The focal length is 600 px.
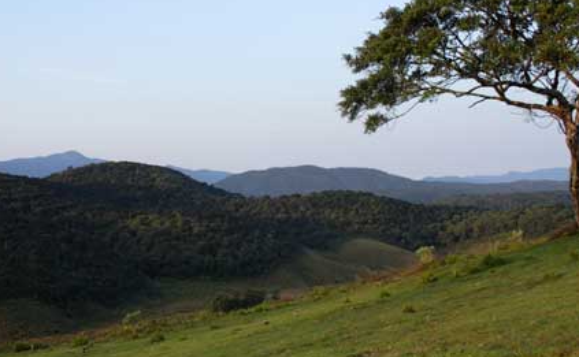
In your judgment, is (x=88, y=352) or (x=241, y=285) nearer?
(x=88, y=352)

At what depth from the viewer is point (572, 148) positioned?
25738 millimetres

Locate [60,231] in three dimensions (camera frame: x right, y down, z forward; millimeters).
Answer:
(-26678, 6241, 68063)

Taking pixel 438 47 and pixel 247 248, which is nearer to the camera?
pixel 438 47

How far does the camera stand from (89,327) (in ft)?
165

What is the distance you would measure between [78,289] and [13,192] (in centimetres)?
2674

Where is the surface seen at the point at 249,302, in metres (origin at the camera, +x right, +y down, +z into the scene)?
(-2.82, 8.64, 41.54)

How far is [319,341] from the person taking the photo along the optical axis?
1521cm

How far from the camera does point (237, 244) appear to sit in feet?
246

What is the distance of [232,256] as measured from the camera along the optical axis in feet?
234

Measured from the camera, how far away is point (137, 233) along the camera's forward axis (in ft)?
249

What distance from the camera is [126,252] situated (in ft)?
230

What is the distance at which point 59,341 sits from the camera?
102ft

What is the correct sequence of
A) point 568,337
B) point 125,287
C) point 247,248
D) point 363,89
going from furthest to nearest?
1. point 247,248
2. point 125,287
3. point 363,89
4. point 568,337

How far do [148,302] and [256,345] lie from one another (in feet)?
150

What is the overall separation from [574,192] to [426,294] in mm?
10417

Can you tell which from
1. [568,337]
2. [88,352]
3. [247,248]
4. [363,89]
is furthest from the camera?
[247,248]

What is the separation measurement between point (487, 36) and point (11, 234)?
175 feet

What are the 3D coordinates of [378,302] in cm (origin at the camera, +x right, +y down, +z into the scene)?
(302, 429, 2095)

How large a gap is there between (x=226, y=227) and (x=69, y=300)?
28151 millimetres

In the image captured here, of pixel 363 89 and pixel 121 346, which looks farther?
pixel 363 89

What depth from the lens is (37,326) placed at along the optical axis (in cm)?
4629

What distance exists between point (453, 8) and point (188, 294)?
1783 inches
